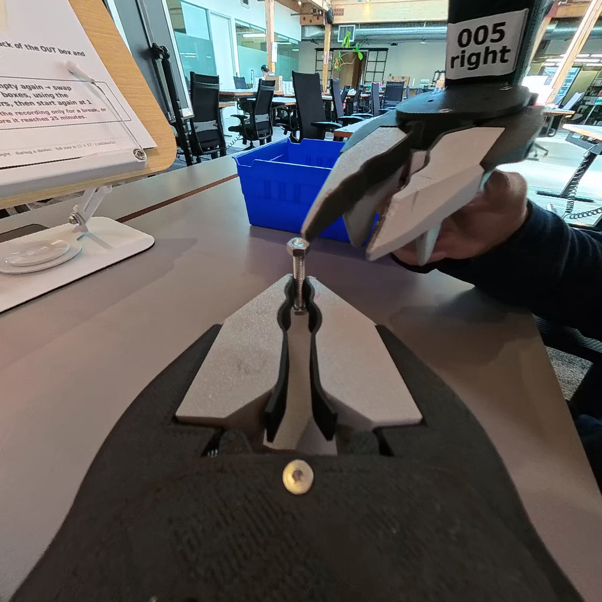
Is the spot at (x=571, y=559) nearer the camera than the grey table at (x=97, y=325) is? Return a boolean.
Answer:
True
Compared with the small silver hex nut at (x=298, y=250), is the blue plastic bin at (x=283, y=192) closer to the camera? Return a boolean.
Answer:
False
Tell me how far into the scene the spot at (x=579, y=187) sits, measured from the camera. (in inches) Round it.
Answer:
It's 127 inches away.
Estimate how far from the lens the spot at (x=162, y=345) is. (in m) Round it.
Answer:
Roughly 0.23 metres.
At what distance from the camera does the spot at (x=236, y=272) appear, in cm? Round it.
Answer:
That's 32 centimetres.
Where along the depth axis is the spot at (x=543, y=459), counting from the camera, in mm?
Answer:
165 millimetres from the camera.
